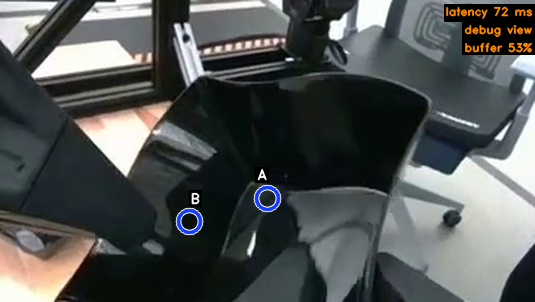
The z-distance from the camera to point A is 6 in.
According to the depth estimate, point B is 6 in from the camera.
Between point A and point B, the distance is 1 in.
